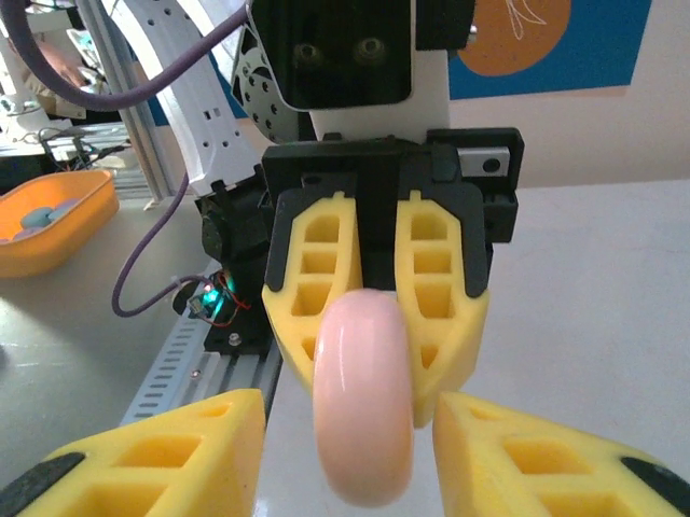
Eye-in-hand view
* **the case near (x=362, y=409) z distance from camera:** 0.075 metres.
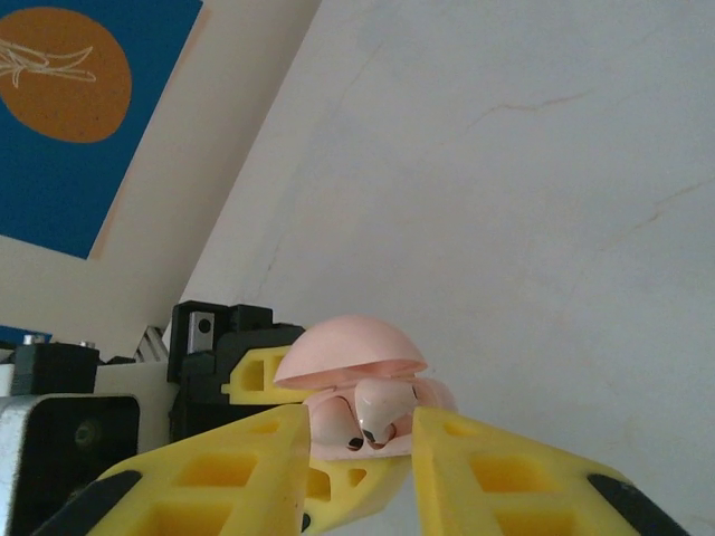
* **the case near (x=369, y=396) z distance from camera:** 0.113 metres.
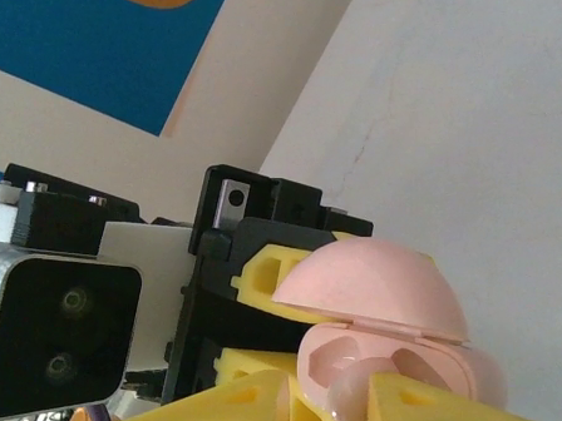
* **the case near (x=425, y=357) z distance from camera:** 0.096 metres.
